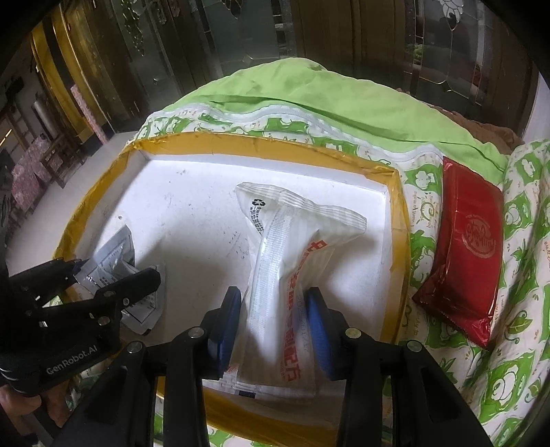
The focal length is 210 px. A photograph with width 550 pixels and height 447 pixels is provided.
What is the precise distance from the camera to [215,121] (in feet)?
0.726

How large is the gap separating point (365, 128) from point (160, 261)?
9.26 inches

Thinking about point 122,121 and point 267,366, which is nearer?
point 267,366

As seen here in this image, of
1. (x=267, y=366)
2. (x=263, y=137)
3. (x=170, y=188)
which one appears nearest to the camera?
(x=267, y=366)

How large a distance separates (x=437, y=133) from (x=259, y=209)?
0.762 feet

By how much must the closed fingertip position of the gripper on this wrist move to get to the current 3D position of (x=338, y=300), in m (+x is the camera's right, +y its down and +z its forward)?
(0.042, 0.005, 0.000)

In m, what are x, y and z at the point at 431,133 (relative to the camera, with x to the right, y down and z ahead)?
(0.181, -0.118, 0.166)

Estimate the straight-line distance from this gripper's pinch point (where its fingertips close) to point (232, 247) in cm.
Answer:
5.3

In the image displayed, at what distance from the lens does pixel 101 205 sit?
19.1cm

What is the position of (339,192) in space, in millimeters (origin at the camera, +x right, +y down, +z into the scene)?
(56, -37, 167)

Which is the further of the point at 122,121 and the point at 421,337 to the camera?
the point at 122,121

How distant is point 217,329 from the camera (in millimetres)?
77

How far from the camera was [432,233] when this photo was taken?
0.122 meters

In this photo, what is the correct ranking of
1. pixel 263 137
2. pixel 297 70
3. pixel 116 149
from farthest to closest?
pixel 116 149
pixel 297 70
pixel 263 137

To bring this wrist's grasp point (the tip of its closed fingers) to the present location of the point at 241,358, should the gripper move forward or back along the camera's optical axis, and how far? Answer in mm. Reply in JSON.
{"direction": "back", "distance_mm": 39}

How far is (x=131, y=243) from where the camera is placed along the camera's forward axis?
0.153m

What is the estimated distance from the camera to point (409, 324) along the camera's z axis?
110mm

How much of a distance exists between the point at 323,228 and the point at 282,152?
10.1cm

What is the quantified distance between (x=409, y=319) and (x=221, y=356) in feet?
0.394

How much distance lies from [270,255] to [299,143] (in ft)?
0.354

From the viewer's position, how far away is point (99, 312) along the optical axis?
8.2 centimetres

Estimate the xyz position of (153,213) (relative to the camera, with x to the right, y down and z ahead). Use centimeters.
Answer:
(-12.1, -2.5, 19.2)

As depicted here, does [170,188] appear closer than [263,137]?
No

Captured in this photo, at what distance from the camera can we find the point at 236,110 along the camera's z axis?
216mm

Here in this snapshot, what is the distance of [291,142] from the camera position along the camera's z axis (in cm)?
15.8

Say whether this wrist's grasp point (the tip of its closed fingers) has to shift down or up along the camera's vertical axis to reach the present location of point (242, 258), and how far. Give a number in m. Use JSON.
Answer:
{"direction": "up", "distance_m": 0.021}

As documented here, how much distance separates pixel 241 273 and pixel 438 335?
15.3 cm
